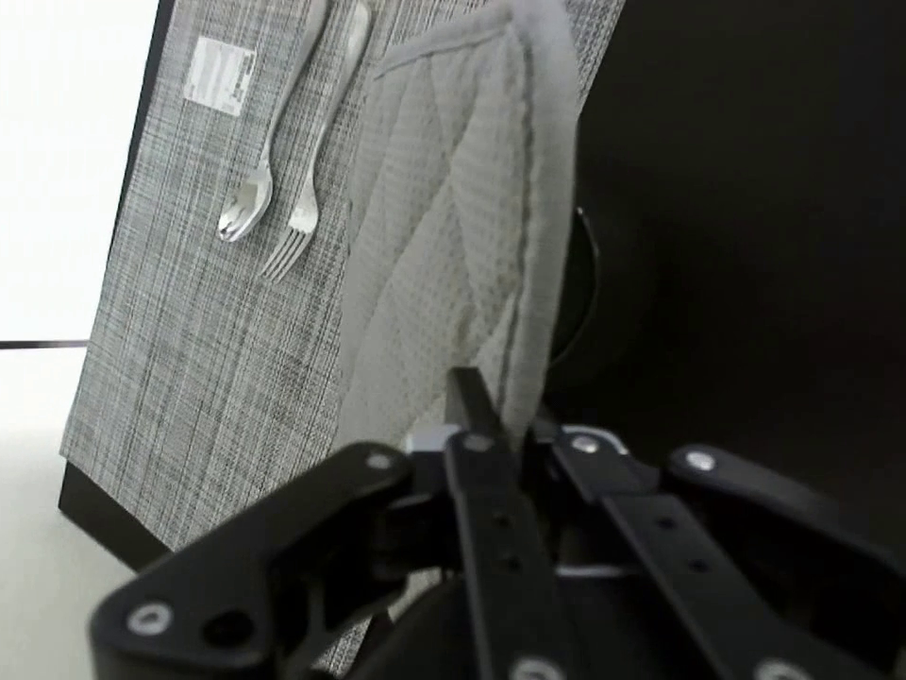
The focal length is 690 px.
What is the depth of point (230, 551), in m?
0.096
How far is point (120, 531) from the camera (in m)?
0.579
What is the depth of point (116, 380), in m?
0.575
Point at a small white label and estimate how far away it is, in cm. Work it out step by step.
Location: (224, 62)
Endpoints: (210, 107), (229, 44)
Span in pixels = √((229 − 210)² + (107 − 44)²) = 66 px
Physical span ≈ 4.5 cm
Distance from the camera = focal length × physical span / span in pixels = 690 × 4.5 / 66 = 47.0 cm
